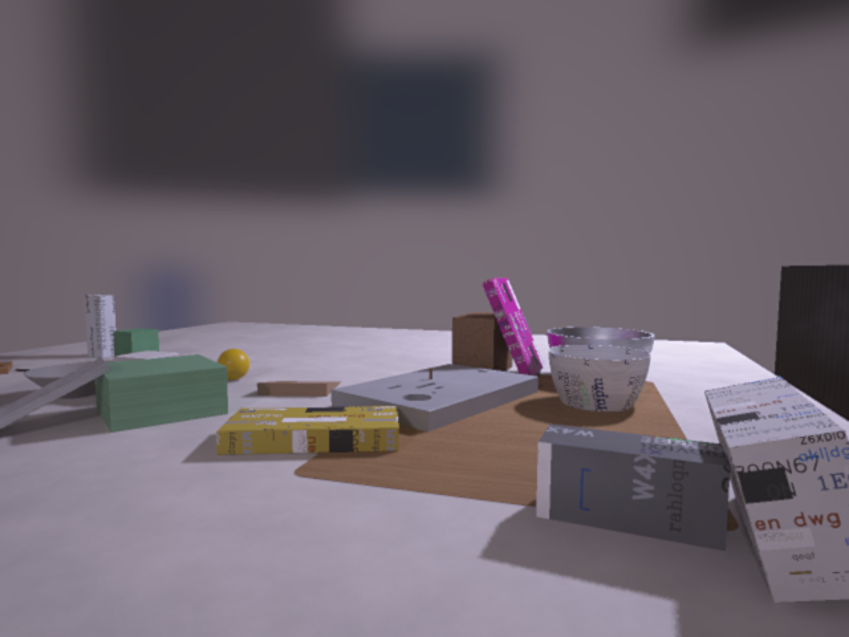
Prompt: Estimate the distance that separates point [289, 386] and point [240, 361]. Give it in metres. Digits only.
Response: 0.11

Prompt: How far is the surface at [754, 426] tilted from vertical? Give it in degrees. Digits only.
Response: 73

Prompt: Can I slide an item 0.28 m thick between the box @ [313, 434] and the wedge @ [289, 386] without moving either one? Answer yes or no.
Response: no

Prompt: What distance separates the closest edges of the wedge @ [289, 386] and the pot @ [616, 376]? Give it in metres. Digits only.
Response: 0.26

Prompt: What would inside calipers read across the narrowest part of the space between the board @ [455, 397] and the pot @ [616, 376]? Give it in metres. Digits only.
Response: 0.03

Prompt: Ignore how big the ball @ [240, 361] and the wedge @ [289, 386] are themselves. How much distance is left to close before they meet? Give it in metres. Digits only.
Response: 0.05

